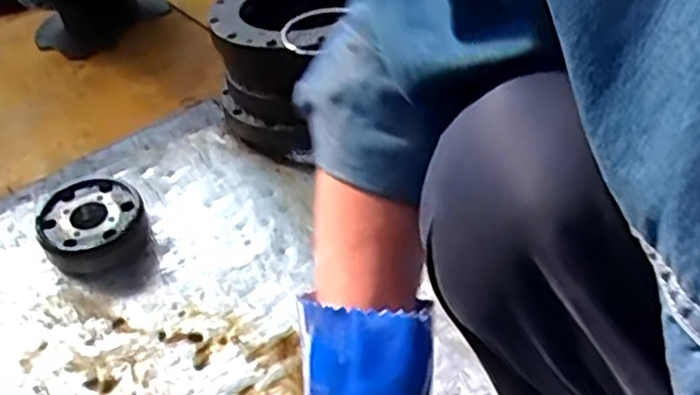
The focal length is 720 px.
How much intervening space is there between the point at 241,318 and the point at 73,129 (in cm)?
40.4

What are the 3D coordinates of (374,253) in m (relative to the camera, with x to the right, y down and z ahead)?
(0.013, 0.029, 0.374)

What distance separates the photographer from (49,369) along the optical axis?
2.348 feet

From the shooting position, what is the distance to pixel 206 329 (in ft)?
2.45

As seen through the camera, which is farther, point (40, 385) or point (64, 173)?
point (64, 173)

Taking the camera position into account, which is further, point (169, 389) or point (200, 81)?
point (200, 81)

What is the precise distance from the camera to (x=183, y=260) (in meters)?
0.80

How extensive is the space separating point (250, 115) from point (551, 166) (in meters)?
0.62

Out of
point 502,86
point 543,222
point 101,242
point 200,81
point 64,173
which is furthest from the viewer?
point 200,81

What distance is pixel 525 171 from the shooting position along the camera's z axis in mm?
277

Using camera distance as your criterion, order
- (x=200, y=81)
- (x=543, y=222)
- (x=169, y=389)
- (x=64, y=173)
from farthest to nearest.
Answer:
(x=200, y=81) → (x=64, y=173) → (x=169, y=389) → (x=543, y=222)

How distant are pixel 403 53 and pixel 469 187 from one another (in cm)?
7.8

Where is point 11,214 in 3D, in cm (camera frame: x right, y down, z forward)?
(-39.0, 1.9, 82.3)

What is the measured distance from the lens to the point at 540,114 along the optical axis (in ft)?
0.92

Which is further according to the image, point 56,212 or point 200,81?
point 200,81

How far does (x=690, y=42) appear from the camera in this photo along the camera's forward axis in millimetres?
213

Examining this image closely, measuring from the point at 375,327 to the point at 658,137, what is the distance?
162mm

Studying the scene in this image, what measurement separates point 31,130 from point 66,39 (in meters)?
0.19

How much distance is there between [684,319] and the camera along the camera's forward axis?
0.23 m

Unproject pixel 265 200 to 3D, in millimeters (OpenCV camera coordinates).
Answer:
(-100, 4, 852)

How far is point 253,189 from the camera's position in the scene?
863mm

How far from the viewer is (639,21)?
22.5 centimetres

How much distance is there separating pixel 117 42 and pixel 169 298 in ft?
1.43
